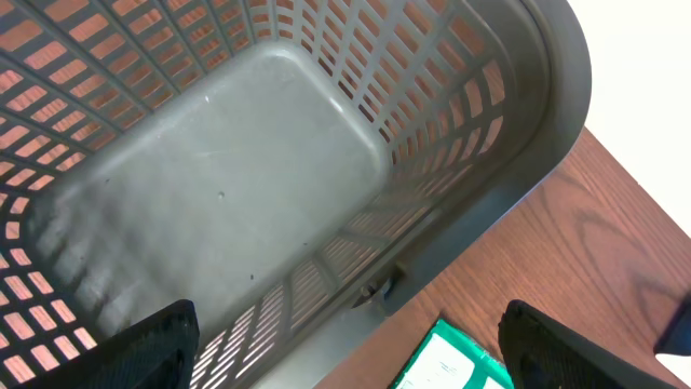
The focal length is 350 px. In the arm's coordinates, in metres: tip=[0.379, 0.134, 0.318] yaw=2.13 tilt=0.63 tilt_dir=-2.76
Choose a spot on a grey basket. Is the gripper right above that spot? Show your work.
Grey basket: pixel (251, 193)
Spot straight below the gripper: (310, 268)
Gap right in the image ~ -0.071 m
Gap up in the image ~ 0.083 m
Image right, in the arm's axes = (cos(yaw), sin(yaw)) = (cos(2.13), sin(2.13)) = (-0.531, 0.848)
Image up, in the arm's axes = (-sin(yaw), cos(yaw)) = (-0.848, -0.531)
Move = gap right * image right + gap up * image up = -0.071 * (-0.531, 0.848) + 0.083 * (-0.848, -0.531) = (-0.033, -0.104) m
Goal = tip + move = (0.379, 0.134) + (-0.033, -0.104) = (0.346, 0.030) m
Distance to move = sqrt((-0.033)**2 + (-0.104)**2) = 0.109 m
Lined up (within 0.02 m)? 0.109 >= 0.02, so no
